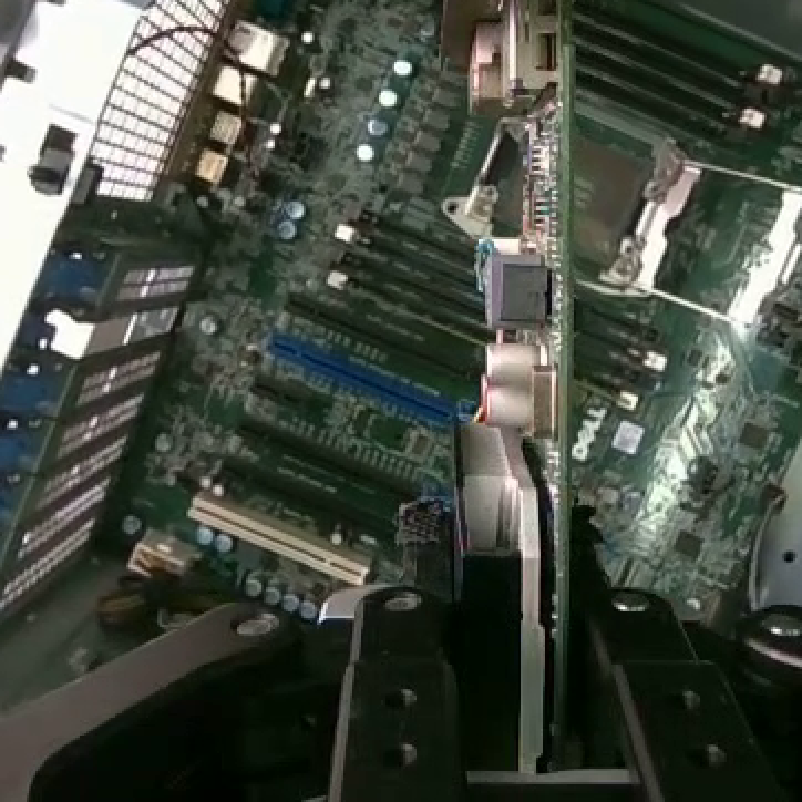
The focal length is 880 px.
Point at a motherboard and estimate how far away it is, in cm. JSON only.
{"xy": [725, 229], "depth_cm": 39.8}
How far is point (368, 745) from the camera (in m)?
0.08
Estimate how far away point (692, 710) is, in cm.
8.8
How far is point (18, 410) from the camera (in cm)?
28.7
